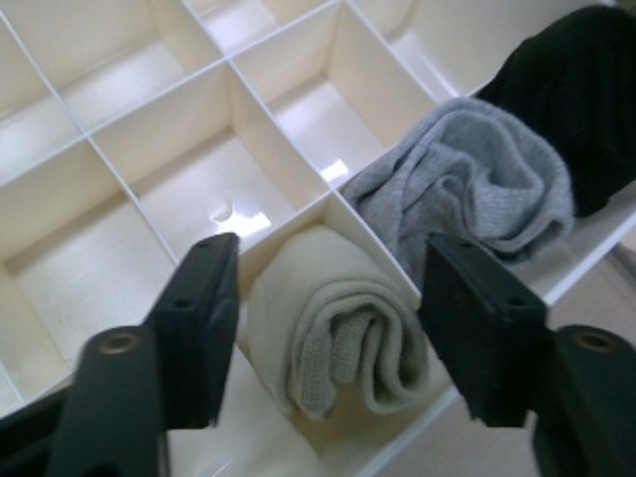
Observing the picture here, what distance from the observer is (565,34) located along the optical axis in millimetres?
152

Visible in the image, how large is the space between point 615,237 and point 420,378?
7.6 centimetres

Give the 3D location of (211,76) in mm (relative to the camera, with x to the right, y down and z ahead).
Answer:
(-40, -60, 157)

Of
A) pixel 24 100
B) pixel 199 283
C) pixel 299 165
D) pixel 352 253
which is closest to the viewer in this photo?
pixel 199 283

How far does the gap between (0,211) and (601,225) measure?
0.199 m

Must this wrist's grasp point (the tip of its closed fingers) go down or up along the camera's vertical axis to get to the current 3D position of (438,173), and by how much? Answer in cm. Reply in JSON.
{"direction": "up", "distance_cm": 2.8}

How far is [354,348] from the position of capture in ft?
0.387

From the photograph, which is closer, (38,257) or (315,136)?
(38,257)

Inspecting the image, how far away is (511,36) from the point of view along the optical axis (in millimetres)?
192

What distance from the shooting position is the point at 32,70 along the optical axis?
0.172 m

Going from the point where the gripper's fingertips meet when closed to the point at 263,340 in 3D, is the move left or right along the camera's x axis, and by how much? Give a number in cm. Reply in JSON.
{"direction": "left", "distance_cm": 1.8}

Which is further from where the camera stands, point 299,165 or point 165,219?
point 165,219

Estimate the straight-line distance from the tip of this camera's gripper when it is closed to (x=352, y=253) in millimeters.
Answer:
13

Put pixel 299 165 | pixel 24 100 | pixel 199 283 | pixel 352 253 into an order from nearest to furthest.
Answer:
1. pixel 199 283
2. pixel 352 253
3. pixel 299 165
4. pixel 24 100

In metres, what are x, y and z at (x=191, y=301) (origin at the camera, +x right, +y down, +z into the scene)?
(-0.021, 0.011, 0.071)

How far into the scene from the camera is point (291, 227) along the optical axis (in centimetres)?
14.7

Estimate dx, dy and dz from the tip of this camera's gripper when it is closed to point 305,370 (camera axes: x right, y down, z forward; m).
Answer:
(-0.007, 0.030, 0.005)

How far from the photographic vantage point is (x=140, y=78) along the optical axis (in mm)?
198

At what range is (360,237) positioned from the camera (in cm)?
14.9

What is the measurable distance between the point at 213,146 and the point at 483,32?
0.134 m

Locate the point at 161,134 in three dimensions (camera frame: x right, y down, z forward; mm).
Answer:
(-62, -42, 167)

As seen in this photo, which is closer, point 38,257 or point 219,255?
point 219,255

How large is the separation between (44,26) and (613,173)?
0.699 ft

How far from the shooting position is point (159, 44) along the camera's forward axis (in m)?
0.203

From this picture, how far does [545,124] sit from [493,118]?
0.017 m

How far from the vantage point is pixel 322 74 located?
21.5 centimetres
